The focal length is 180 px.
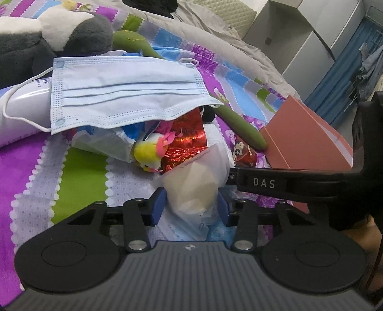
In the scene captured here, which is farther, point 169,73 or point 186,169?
point 169,73

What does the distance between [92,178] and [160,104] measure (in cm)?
9.9

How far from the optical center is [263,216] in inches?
3.52

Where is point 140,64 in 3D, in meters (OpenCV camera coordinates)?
(-0.058, -0.104, 0.181)

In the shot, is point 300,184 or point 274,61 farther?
point 274,61

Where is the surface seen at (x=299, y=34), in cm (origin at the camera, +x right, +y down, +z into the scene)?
(121.4, -134.3, 139.2)

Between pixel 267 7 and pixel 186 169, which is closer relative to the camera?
pixel 186 169

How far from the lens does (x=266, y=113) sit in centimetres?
49.0

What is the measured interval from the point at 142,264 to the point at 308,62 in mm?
2343

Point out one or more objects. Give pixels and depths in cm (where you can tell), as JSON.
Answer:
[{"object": "clear bag", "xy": [194, 188]}, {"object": "mask", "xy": [124, 92], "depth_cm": 16.0}, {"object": "bed", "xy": [79, 172], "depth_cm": 14.7}, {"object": "yellow chick", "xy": [148, 153], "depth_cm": 16.6}]

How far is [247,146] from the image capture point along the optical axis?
0.889 ft

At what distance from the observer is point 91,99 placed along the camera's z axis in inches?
5.60

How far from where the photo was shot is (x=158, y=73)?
0.188 meters

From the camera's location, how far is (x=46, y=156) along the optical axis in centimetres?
14.4

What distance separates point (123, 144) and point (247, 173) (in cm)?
10.8

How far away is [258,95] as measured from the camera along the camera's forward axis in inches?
22.17

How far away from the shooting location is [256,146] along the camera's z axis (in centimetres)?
32.2

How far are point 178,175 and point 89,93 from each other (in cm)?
11.4
